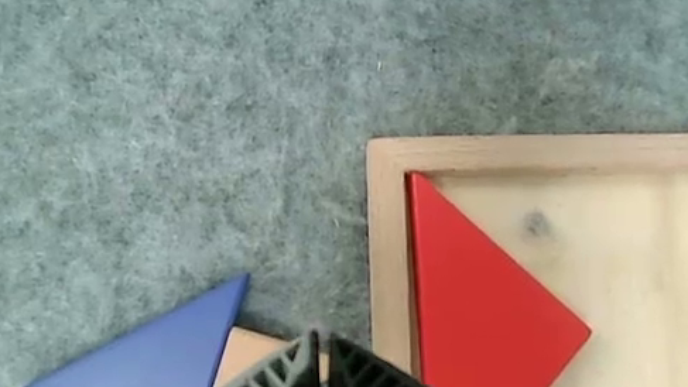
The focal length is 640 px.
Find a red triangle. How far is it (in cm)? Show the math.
Position in the image: (479, 314)
Edge pixels: (419, 349), (506, 254)
Span in the image = √((506 - 419)² + (349 - 254)²) = 129 px
True span ≈ 3.2 cm
Distance = focal length · true span / span in the image = 640 · 3.2 / 129 = 15.9 cm
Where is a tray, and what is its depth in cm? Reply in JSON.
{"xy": [387, 284], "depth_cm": 16.0}
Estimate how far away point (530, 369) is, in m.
0.160
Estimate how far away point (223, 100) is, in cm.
16.4
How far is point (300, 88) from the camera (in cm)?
16.5
